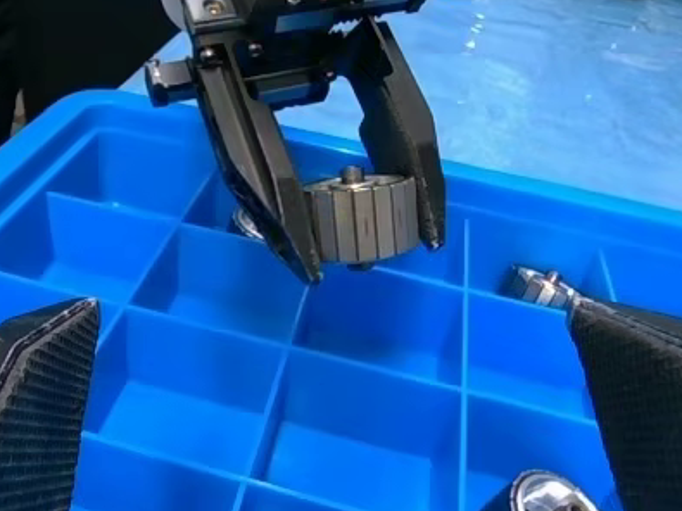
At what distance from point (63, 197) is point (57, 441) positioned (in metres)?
0.18

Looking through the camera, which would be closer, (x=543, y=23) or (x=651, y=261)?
(x=651, y=261)

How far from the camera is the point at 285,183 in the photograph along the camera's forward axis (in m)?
0.18

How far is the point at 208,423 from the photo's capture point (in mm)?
212

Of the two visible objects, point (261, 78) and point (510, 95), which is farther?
point (510, 95)

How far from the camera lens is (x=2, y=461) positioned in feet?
0.21

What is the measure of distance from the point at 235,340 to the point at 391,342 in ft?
0.22

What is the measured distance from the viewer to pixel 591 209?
27.2 cm

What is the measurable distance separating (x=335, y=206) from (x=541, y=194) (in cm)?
12.4

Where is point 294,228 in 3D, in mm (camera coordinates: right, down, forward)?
(-12, -7, 174)

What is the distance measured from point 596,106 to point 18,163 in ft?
1.41

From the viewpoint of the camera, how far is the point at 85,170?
0.27 m

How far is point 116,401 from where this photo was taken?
21.1 centimetres

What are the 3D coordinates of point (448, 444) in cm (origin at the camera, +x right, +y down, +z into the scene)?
(3.1, 5.6, 20.8)

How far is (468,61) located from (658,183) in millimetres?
188

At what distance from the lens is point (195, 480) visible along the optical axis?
0.17m

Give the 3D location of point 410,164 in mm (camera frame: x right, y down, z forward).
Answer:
(19, -25, 193)

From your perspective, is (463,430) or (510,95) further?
(510,95)

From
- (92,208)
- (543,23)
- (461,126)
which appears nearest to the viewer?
(92,208)

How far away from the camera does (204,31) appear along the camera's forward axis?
183 millimetres

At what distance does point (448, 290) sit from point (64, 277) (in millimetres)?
141

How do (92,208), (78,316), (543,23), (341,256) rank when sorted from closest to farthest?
1. (78,316)
2. (341,256)
3. (92,208)
4. (543,23)

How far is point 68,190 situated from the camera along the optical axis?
26.2cm
